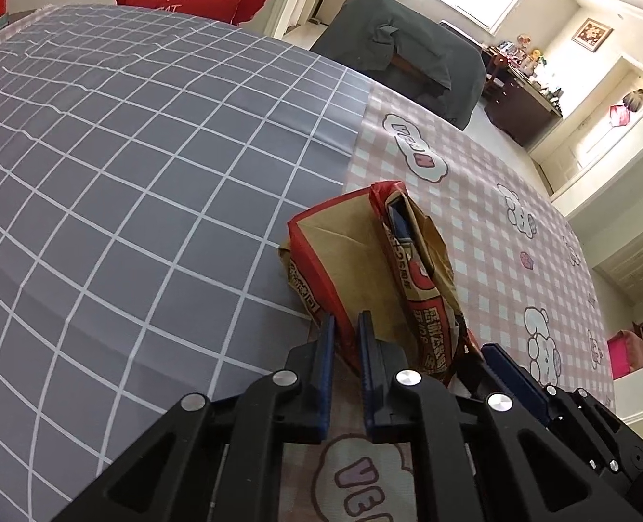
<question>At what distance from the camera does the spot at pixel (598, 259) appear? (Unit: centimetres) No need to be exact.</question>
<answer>215 cm.</answer>
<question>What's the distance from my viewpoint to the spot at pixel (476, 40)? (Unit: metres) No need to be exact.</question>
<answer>3.02 m.</answer>
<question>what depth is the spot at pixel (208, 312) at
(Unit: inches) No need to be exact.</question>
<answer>5 in.</answer>
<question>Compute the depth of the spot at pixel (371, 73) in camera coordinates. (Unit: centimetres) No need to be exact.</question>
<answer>77 cm.</answer>
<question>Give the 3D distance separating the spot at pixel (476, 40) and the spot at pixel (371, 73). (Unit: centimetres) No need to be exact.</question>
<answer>407 cm.</answer>
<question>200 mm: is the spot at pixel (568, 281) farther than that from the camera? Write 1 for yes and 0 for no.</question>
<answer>1</answer>
